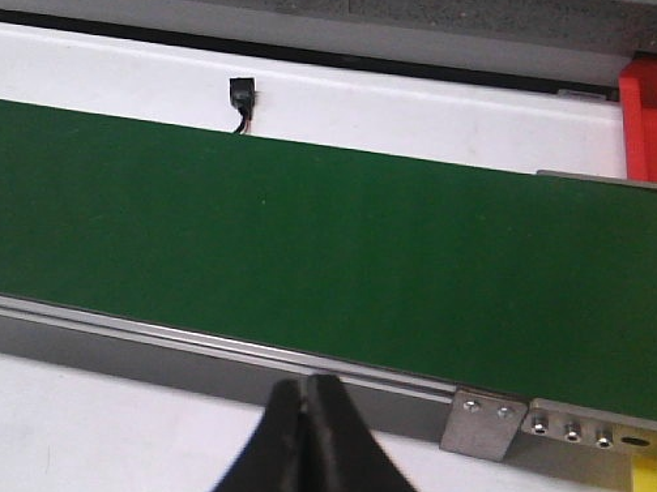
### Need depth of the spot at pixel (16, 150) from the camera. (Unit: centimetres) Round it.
Roughly 41 centimetres.

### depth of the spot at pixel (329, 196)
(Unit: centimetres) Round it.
Roughly 38 centimetres.

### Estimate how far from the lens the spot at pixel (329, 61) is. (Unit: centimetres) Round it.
Roughly 58 centimetres.

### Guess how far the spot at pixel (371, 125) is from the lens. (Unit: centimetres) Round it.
Roughly 52 centimetres.

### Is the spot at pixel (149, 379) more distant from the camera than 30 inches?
No.

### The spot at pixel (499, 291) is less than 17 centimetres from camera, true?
No.

